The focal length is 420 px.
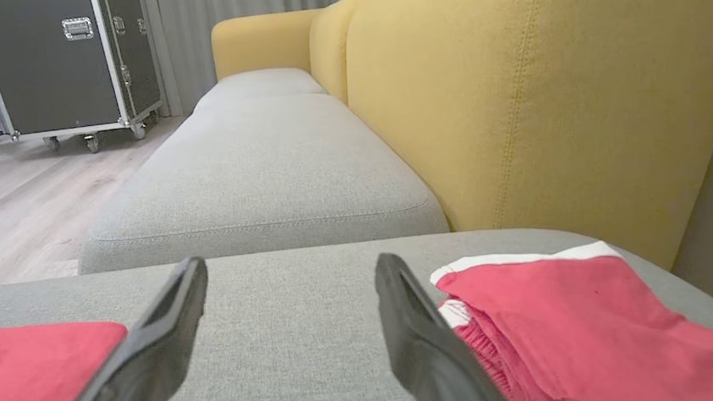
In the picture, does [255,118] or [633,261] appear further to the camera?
[255,118]

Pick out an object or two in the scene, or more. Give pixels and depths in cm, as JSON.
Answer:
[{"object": "black case", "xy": [40, 24], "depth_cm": 206.7}]

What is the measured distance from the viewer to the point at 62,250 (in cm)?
120.0

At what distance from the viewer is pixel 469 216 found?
635 mm

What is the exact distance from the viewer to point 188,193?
24.36 inches

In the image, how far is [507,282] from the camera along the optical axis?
0.28 meters

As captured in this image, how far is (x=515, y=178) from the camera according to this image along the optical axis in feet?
1.90

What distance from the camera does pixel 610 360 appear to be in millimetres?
222

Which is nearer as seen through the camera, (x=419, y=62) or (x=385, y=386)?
(x=385, y=386)

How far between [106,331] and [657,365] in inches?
12.12

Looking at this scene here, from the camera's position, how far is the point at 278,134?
91.7 cm

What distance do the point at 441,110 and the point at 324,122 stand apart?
0.42 metres

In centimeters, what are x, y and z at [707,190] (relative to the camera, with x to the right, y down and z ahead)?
(46.9, -1.1, 63.1)

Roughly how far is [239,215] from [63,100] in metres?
2.32

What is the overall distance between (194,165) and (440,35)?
0.46m

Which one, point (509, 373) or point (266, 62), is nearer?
point (509, 373)

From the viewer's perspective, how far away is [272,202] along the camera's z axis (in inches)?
23.62

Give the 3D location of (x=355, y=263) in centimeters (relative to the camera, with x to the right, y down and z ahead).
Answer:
(-0.1, 5.9, 39.4)
